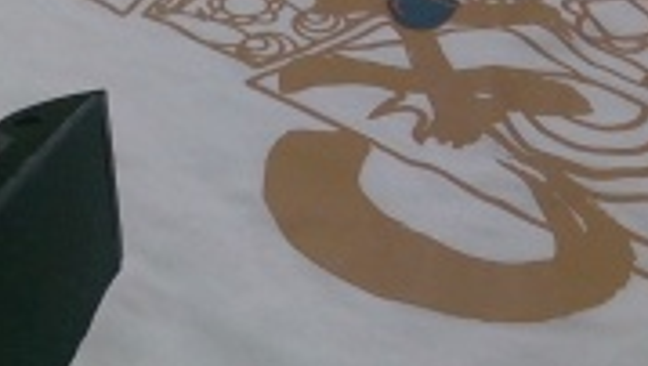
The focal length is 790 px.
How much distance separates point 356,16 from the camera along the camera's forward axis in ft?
0.750

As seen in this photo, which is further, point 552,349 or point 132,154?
point 132,154

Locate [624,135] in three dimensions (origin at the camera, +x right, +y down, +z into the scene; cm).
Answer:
(7.5, -1.2, 19.4)

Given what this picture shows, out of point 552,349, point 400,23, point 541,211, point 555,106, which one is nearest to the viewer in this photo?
point 552,349

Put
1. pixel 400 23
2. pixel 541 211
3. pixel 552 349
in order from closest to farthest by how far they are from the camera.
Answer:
pixel 552 349 → pixel 541 211 → pixel 400 23

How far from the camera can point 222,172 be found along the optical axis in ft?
0.588

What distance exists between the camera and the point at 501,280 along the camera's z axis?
0.523 feet

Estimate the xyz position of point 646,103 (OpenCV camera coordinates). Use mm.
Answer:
(85, -21, 204)

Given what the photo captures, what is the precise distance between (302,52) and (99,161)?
0.392 ft

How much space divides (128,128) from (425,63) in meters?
0.081

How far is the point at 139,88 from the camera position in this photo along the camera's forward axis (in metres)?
0.200

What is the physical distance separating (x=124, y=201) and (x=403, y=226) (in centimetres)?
6.0

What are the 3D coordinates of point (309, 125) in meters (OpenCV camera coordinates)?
(-0.003, -0.014, 0.192)

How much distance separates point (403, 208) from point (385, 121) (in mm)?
30

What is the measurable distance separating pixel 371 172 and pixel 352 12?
68mm

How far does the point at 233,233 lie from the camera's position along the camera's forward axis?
16.6 centimetres

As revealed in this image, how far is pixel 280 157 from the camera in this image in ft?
0.601

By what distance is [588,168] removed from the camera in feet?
0.606

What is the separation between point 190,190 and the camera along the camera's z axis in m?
0.174

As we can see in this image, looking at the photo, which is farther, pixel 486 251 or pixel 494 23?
pixel 494 23

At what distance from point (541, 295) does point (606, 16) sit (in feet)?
0.374

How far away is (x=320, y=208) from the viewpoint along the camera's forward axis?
0.563ft
